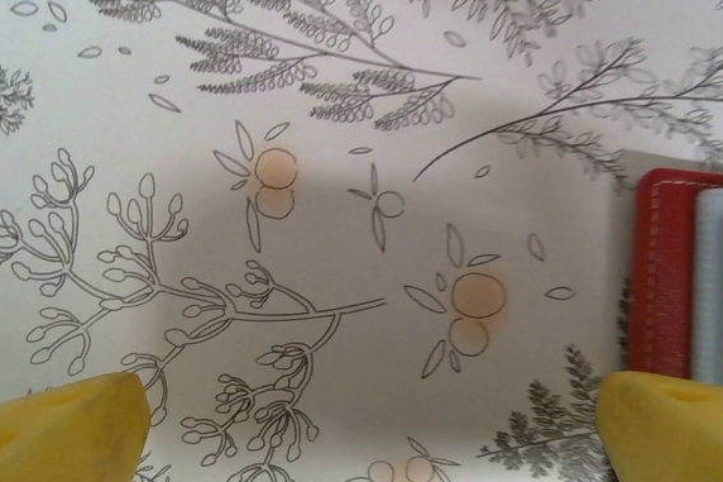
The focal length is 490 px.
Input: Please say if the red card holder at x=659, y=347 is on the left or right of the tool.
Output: Right
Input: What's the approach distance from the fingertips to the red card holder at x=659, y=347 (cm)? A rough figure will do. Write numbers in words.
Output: Two centimetres
